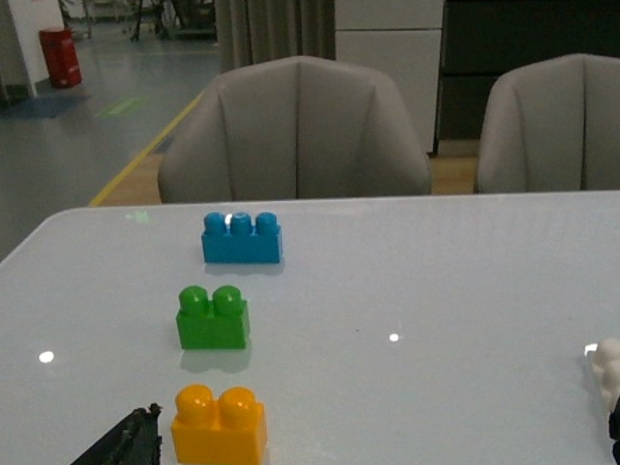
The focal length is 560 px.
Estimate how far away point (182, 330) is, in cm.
54.5
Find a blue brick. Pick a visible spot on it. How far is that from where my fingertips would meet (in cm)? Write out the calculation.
Where the fingertips would meet: pixel (368, 399), depth ≈ 10.2 cm
Blue brick: pixel (243, 242), depth ≈ 69.6 cm
Forward = object depth − fingertip depth = 69.6 − 10.2 = 59.4 cm
Right of the fingertips ≈ -10.3 cm
Down from the fingertips ≈ -7.0 cm
Straight-line distance = √(forward² + right² + down²) = √(59.4² + (-10.3)² + (-7.0)²) = 60.7 cm
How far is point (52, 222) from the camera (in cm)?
85.5
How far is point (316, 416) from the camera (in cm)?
46.9
